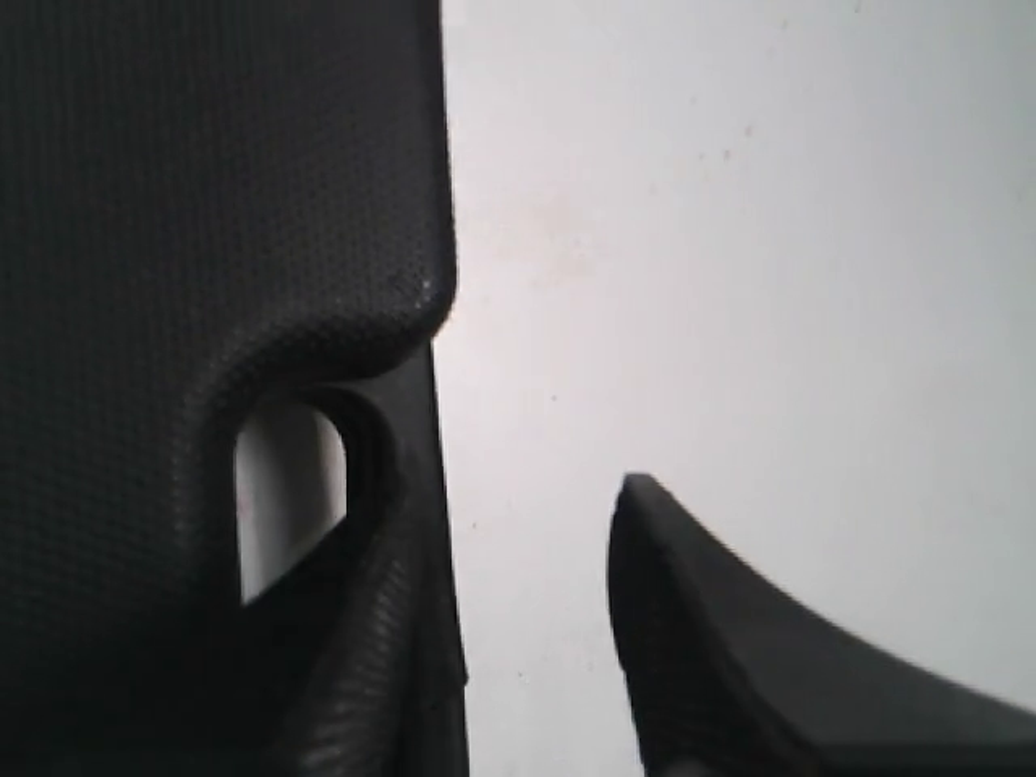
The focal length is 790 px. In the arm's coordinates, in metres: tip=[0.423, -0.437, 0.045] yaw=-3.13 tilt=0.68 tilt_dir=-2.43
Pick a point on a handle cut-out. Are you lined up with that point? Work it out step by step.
Handle cut-out: at (284, 494)
Where the gripper would land, going straight down: (353, 508)
Offset right in the image ≈ -0.018 m
Offset up in the image ≈ 0.005 m
Image right, in the arm's axes = (cos(yaw), sin(yaw)) = (cos(-3.13), sin(-3.13)) = (-1.000, -0.012)
Image up, in the arm's axes = (-sin(yaw), cos(yaw)) = (0.012, -1.000)
Move = offset right × image right + offset up × image up = -0.018 × (-1.000, -0.012) + 0.005 × (0.012, -1.000) = (0.018, -0.005) m
Target = tip + move = (0.423, -0.437) + (0.018, -0.005) = (0.441, -0.442) m
Distance to move = √(0.018² + (-0.005)²) = 0.019 m
Lined up (within 0.02 m)? 0.019 < 0.02, so yes
